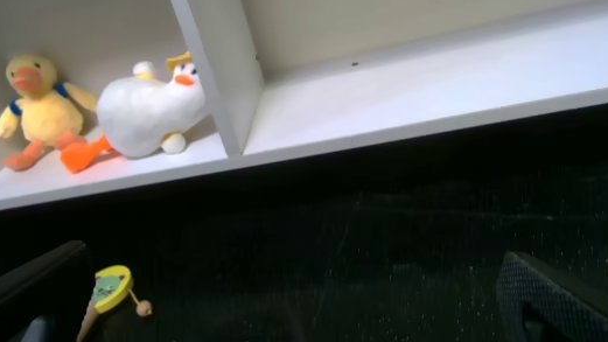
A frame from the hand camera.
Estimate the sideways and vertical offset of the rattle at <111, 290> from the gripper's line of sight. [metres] 0.147 to the left, 0.204 down
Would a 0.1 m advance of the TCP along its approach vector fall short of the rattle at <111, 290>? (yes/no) yes
